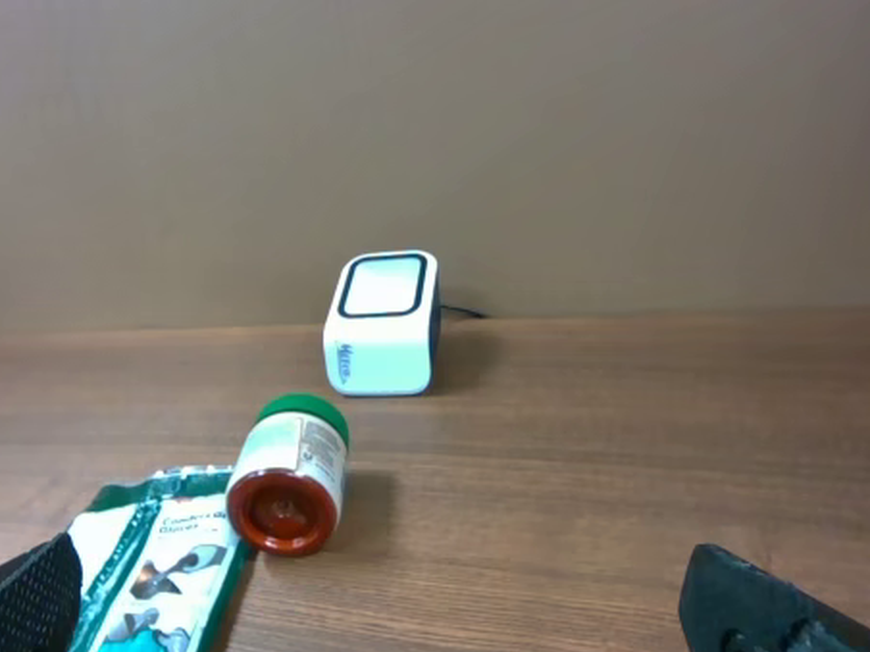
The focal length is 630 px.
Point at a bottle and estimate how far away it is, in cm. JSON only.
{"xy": [285, 483], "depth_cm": 33.8}
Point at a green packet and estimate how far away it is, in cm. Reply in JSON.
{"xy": [162, 551], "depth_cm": 36.0}
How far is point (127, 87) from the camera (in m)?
0.62
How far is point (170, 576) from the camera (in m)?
0.34
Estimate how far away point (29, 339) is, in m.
0.79
